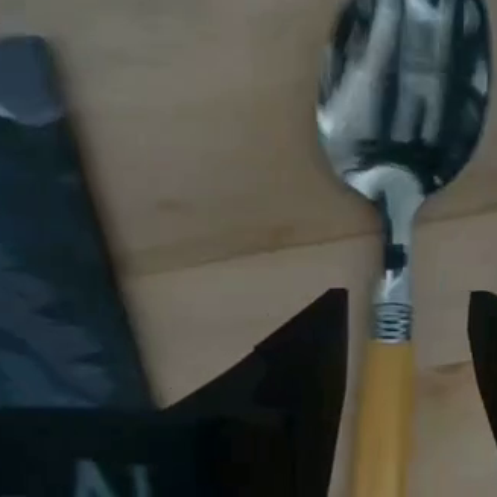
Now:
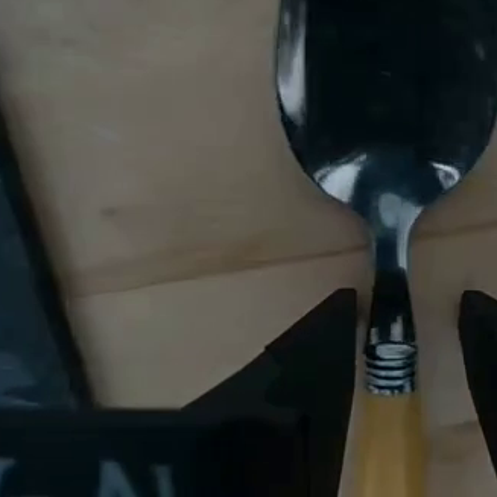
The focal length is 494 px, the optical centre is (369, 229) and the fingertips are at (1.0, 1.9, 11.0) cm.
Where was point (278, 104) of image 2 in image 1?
[314, 118]
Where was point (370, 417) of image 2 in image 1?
[372, 362]
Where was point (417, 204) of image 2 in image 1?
[420, 195]
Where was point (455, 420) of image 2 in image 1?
[440, 363]
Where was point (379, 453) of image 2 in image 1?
[377, 397]
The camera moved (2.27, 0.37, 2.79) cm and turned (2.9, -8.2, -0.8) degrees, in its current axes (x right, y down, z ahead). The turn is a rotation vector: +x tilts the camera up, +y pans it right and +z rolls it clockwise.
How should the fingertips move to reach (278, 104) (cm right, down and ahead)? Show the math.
In image 1: (314, 118)
Lens distortion: small
Without the rotation = (314, 118) rotated by (-2.9, 8.2, 0.8) degrees = (386, 144)
Shift in x = 386 − 278 = 108 px
Pixels from centre = 386 − 369 = 17 px
Depth = (focal length × move right − pixels from centre × move ahead) / shift = (494 × 2.27 − 17 × 2.79) / 108 = (1121.38 − 47.43) / 108 = 1073.95 / 108 = 9.9 cm
Right of the camera = (x − centre x) × depth / focal length = (278 − 369) × 9.9 / 494 = -1.8 cm
Down from the camera = (y − centre y) × depth / focal length = (104 − 229) × 9.9 / 494 = -2.5 cm
From the fingertips = (right, down, depth) − fingertips = (-1.8, -2.5, 9.9) − (1.0, 1.9, 11.0) = (-2.8, -4.4, -1.1) cm
Is that point where the fingertips would close? no
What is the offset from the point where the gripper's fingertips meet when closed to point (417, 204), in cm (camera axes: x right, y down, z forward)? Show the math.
In image 1: (420, 195)
Lens distortion: small
Without the rotation = (420, 195) rotated by (-2.9, 8.2, 0.8) degrees = (493, 221)
Shift in x = 493 − 417 = 76 px
Pixels from centre = 493 − 369 = 124 px
Depth = (focal length × move right − pixels from centre × move ahead) / shift = (494 × 2.27 − 124 × 2.79) / 76 = (1121.38 − 345.96) / 76 = 775.42 / 76 = 10.2 cm
Right of the camera = (x − centre x) × depth / focal length = (417 − 369) × 10.2 / 494 = 1.0 cm
Down from the camera = (y − centre y) × depth / focal length = (204 − 229) × 10.2 / 494 = -0.5 cm
From the fingertips = (right, down, depth) − fingertips = (1.0, -0.5, 10.2) − (1.0, 1.9, 11.0) = (0.0, -2.4, -0.8) cm
Is that point where the fingertips would close? no
